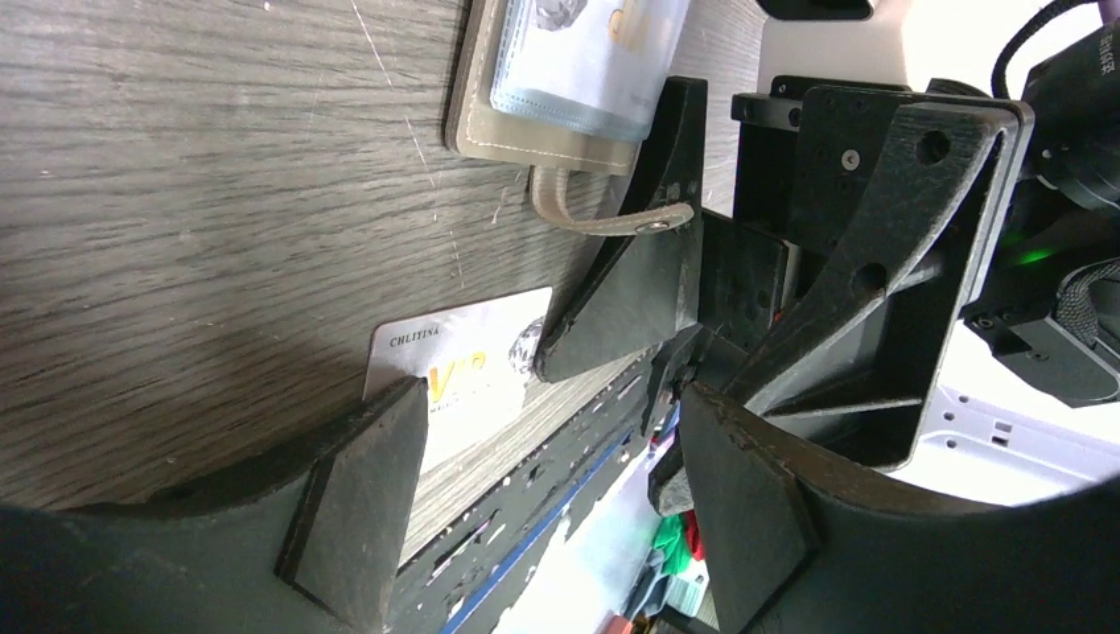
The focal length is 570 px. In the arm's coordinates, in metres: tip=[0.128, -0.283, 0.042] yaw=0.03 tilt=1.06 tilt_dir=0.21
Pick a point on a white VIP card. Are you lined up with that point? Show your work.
White VIP card: pixel (464, 346)
Where the gripper would land if lowered vertically: (454, 347)
Offset right in the picture: about 0.004 m
Offset up in the picture: about -0.003 m
Picture right, in the arm's axes = (cos(yaw), sin(yaw)) = (cos(0.03), sin(0.03)) = (1.000, 0.030)
Picture up, in the arm's axes = (-sin(yaw), cos(yaw)) = (-0.030, 1.000)
Move = offset right * picture right + offset up * picture up = 0.004 * (1.000, 0.030) + (-0.003) * (-0.030, 1.000) = (0.004, -0.003) m
New position = tip + move = (0.128, -0.283) + (0.004, -0.003) = (0.132, -0.286) m
Length of the move = sqrt(0.004^2 + (-0.003)^2) = 0.005 m
Lined up (within 0.02 m)? 0.005 < 0.02, so yes
